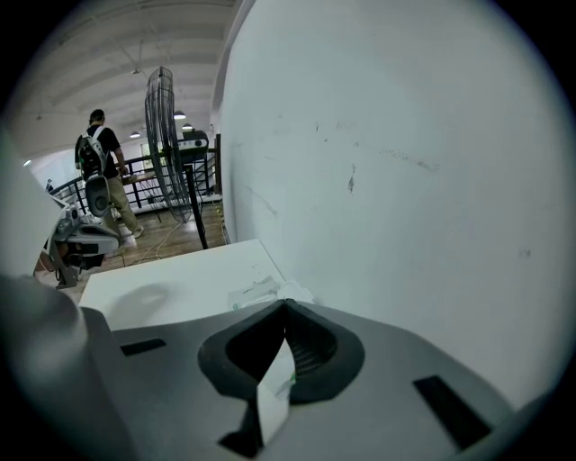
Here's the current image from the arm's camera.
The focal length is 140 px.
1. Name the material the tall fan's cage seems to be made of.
Metal wire
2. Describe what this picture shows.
A gripper holds a thin white piece of material near a white surface beside a scuffed wall, while a person wearing a backpack stands in the background near a large fan.
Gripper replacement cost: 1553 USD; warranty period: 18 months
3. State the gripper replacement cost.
The gripper replacement cost is 1553 USD.
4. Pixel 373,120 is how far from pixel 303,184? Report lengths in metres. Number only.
0.126
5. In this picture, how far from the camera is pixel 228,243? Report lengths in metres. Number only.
1.522
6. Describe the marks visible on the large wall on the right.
Dark scuffs and small smudges
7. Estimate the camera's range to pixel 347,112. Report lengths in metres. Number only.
0.112
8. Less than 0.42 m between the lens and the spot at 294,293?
Yep
